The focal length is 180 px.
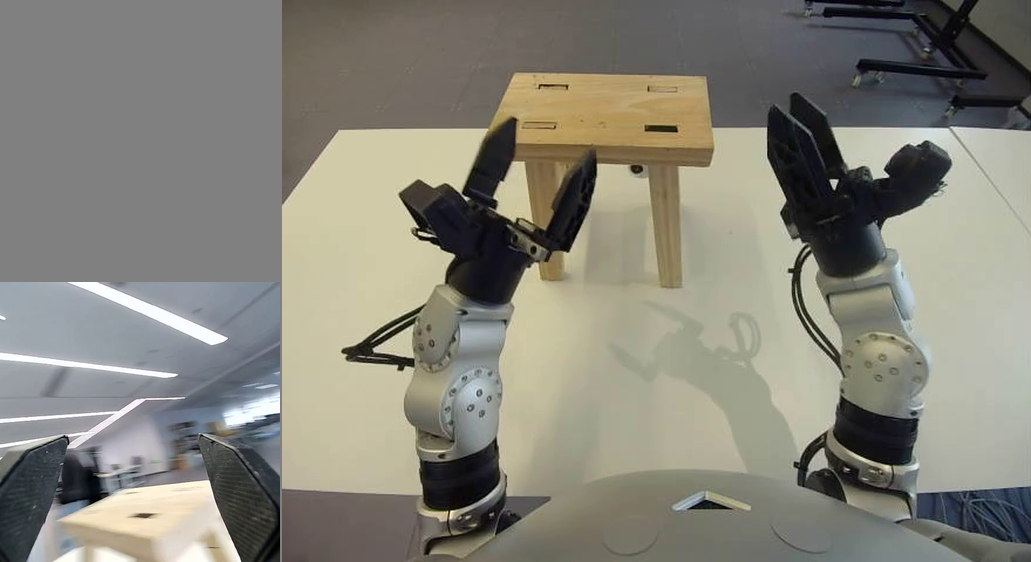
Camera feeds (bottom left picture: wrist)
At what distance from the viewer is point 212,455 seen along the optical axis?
0.087m

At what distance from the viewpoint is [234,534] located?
7.4 cm

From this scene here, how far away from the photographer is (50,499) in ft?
0.260

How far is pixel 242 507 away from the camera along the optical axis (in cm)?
6.8

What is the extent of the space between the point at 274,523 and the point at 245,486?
0.013m

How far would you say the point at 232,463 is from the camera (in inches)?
2.82

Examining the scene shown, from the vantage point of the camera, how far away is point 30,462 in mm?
63

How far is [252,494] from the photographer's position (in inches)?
2.47

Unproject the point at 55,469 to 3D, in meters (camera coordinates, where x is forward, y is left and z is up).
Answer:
(0.078, 0.039, -0.022)

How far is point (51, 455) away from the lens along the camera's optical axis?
0.074 m

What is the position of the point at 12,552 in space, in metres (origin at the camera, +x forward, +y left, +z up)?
(0.056, 0.044, -0.045)

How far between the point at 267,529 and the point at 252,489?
1.2 centimetres

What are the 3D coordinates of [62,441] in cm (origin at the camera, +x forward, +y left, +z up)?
(9.0, 4.1, -1.0)

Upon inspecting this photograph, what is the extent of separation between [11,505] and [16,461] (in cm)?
1.5

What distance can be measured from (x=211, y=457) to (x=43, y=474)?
78 millimetres

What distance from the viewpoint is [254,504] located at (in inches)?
2.45
